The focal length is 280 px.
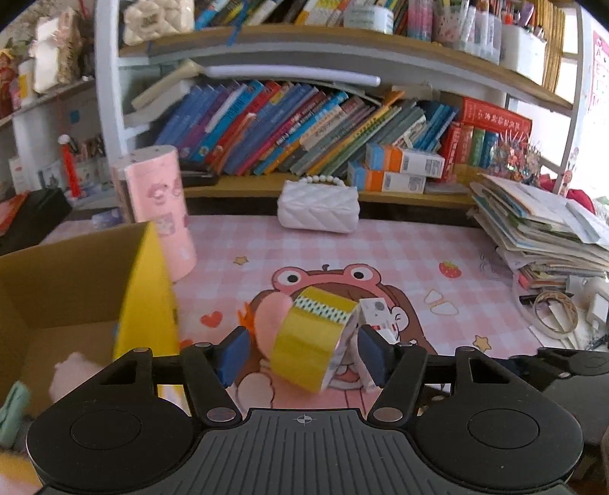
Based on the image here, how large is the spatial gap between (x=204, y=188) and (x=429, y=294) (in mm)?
423

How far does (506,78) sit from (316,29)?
0.364 metres

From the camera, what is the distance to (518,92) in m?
0.429

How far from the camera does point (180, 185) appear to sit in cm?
30.7

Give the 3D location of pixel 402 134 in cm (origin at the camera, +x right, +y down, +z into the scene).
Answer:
(18.6, -24.9, 49.0)

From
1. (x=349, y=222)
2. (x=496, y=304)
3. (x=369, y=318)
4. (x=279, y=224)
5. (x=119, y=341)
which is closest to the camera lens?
(x=119, y=341)

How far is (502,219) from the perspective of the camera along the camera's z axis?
37.4 cm

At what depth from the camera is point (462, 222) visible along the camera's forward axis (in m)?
0.523

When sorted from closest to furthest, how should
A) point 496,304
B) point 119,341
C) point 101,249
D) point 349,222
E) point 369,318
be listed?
point 119,341 < point 101,249 < point 369,318 < point 496,304 < point 349,222

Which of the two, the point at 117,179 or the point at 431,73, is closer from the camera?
the point at 117,179

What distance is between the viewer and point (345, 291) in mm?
346

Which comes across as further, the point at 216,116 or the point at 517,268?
the point at 216,116

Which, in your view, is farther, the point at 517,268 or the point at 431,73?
the point at 431,73

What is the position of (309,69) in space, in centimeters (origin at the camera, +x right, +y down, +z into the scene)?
(0.6, -33.1, 40.7)

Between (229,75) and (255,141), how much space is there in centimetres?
14.2

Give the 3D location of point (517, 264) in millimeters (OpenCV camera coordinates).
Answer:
(327, 2, 352)

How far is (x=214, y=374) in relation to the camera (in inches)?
3.07

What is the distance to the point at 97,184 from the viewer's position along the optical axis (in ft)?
1.869

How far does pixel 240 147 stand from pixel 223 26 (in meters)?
0.246

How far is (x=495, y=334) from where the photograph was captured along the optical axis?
0.287m

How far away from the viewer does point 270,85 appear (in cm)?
44.2

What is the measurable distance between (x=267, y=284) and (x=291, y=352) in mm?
160

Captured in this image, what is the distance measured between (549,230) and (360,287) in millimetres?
312
